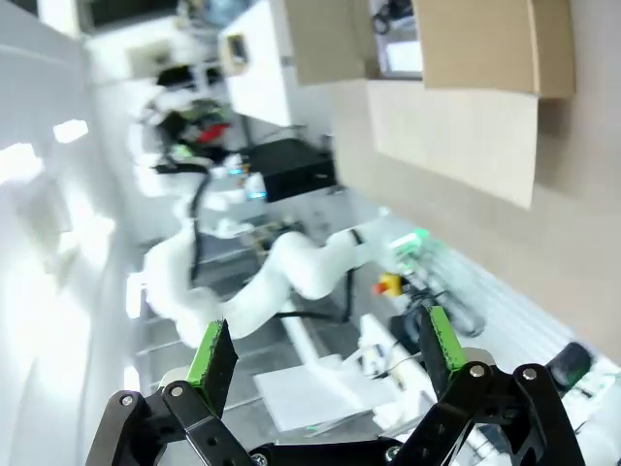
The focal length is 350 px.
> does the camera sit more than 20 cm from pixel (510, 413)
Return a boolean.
false
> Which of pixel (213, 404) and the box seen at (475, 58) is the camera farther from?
the box seen at (475, 58)
